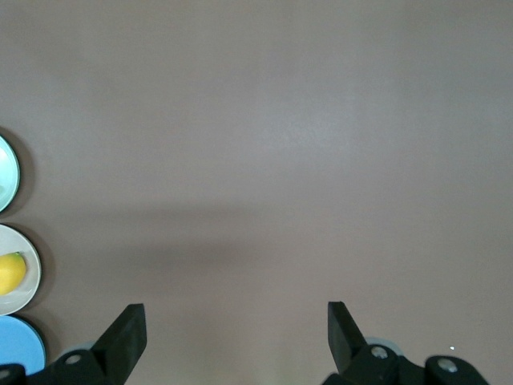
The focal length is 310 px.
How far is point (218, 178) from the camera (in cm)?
63.0
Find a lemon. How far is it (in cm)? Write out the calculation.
Position in the image: (13, 269)
Edges: (13, 253), (13, 289)
Span in the image = 289 − 253 = 36 px
Actual span ≈ 7.1 cm
Depth = focal length × actual span ÷ span in the image = 310 × 7.1 ÷ 36 = 61.1 cm
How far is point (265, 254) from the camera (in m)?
0.646
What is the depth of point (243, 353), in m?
0.667
